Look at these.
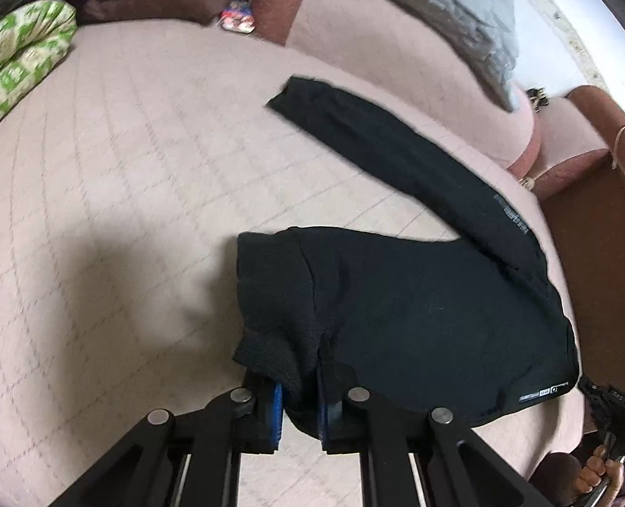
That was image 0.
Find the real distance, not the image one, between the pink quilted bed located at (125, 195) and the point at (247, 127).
135 mm

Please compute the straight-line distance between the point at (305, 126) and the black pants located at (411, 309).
212 mm

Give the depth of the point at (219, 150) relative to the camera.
214 mm

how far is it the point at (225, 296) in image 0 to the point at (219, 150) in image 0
132 mm

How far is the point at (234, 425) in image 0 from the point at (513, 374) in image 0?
329 mm

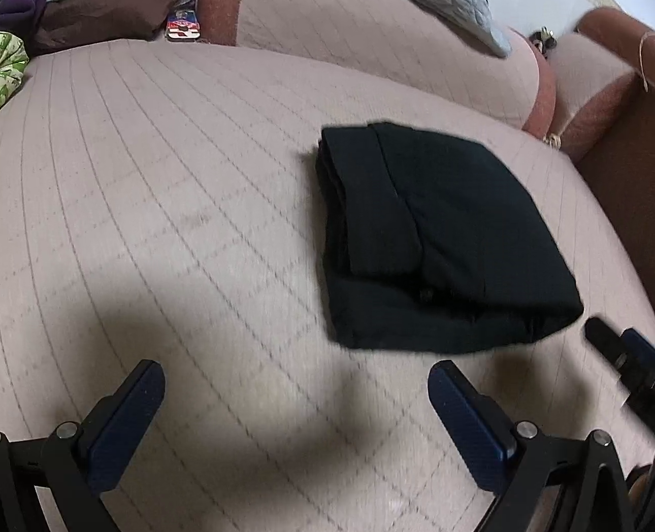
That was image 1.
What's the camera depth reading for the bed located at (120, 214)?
185 mm

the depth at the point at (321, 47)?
485 mm

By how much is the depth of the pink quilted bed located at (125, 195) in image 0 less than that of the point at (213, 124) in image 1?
112 mm

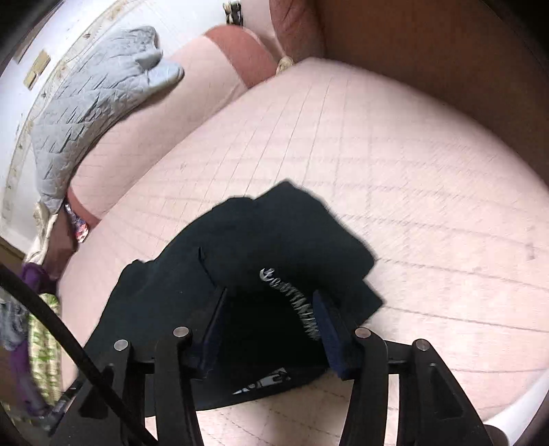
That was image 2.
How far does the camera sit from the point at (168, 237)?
290 mm

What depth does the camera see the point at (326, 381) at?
134 mm

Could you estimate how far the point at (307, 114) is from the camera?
295 mm

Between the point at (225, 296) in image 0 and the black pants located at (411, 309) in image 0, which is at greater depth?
the black pants located at (411, 309) in image 0

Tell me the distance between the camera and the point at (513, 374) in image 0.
234 mm

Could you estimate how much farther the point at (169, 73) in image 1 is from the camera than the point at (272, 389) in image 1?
179 mm

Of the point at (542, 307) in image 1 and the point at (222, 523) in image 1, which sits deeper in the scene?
the point at (542, 307) in image 1

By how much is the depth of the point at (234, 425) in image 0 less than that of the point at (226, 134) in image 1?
202 mm

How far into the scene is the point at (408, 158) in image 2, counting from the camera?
189 mm

